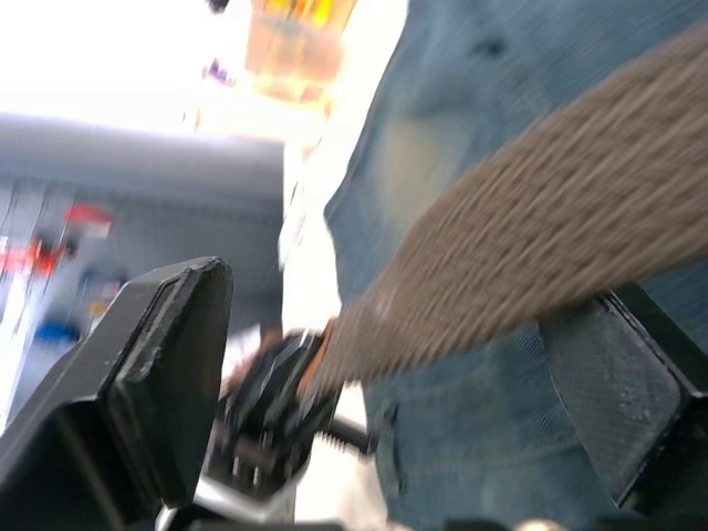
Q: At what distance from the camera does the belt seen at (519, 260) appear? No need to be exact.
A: Roughly 7 centimeters.
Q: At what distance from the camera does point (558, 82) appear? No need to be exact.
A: Close to 18 centimeters.
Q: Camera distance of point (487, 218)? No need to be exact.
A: I'd estimate 7 centimeters.
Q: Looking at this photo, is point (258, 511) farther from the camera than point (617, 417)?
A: yes
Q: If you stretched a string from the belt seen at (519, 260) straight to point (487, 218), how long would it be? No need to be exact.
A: ~1 centimeter
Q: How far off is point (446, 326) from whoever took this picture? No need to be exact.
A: Point (446, 326) sits about 8 centimeters away.
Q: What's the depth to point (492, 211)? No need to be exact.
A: Its depth is about 7 centimeters.
